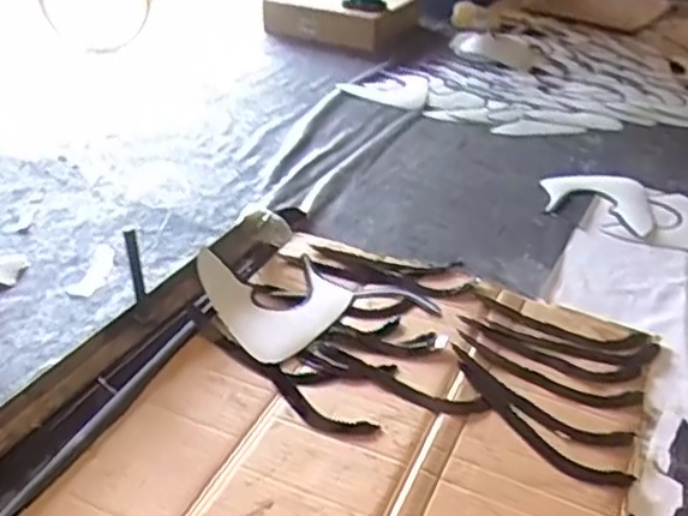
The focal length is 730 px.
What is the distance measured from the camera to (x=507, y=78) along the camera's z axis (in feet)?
6.63

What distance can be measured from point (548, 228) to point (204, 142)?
26.57 inches

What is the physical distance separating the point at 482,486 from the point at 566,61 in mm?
1786

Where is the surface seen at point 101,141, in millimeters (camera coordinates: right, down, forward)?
(-463, -224, 1391)

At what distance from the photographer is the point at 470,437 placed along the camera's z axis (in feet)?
2.40

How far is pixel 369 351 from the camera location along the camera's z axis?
0.85 meters

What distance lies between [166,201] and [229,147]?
0.26 metres

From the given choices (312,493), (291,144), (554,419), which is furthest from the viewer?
(291,144)

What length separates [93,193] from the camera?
121.7 cm

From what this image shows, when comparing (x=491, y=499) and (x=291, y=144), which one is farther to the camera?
(x=291, y=144)

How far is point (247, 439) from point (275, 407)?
0.05 meters

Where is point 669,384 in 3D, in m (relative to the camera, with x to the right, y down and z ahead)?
(0.366, 0.143, 0.819)

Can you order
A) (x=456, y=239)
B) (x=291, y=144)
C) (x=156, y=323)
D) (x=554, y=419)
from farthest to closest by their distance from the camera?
(x=291, y=144) → (x=456, y=239) → (x=156, y=323) → (x=554, y=419)

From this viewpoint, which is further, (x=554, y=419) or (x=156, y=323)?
(x=156, y=323)

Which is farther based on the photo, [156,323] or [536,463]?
[156,323]

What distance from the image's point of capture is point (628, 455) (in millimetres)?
732

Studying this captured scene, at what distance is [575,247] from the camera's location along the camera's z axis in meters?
1.07

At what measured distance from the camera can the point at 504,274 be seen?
104.6cm

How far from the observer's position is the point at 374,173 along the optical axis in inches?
54.02

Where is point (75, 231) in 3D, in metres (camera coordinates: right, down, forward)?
(-0.413, -0.042, 1.118)

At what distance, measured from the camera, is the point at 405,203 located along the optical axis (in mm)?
1216

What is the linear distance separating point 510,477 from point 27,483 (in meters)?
0.47

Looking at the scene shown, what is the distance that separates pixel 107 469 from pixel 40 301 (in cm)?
35.3
